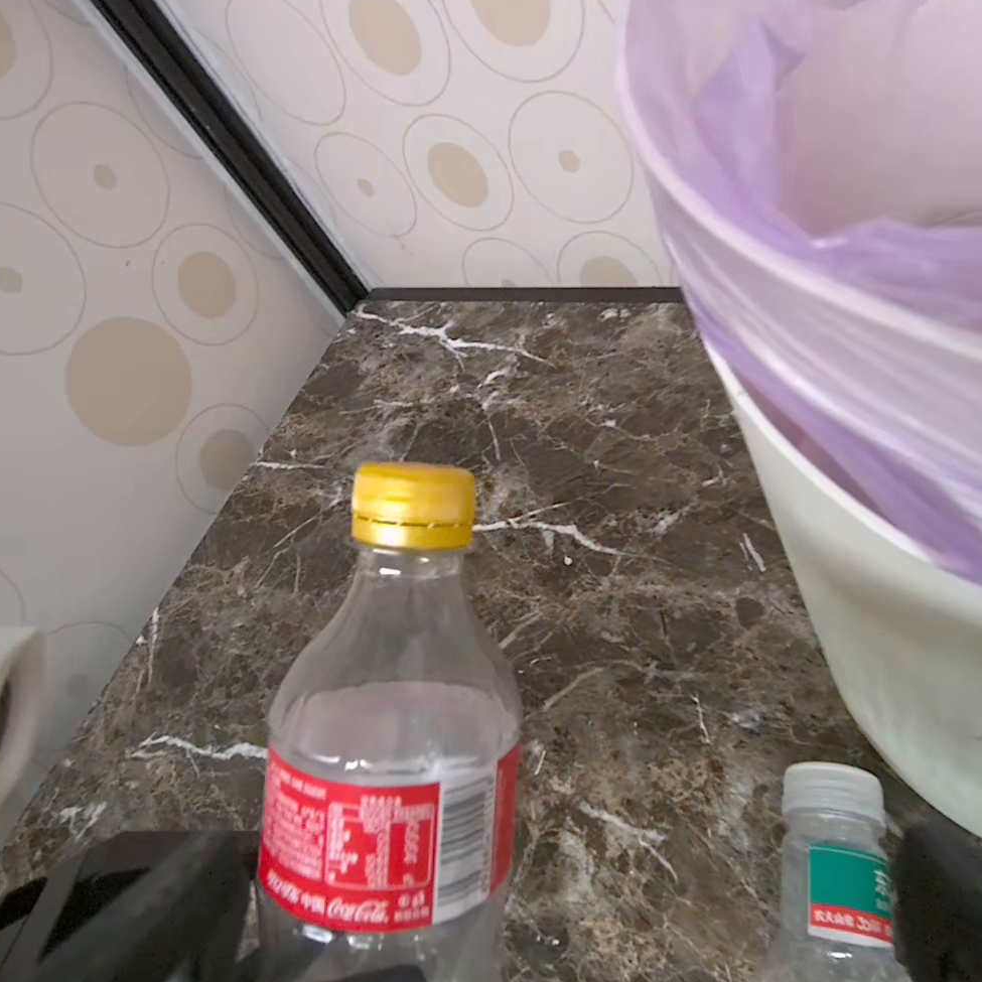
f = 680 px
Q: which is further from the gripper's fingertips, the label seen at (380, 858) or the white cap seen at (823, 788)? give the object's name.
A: the white cap
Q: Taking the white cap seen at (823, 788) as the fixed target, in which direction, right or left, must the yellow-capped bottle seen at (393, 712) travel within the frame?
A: right
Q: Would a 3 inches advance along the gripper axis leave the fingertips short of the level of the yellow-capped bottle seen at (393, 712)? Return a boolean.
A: false
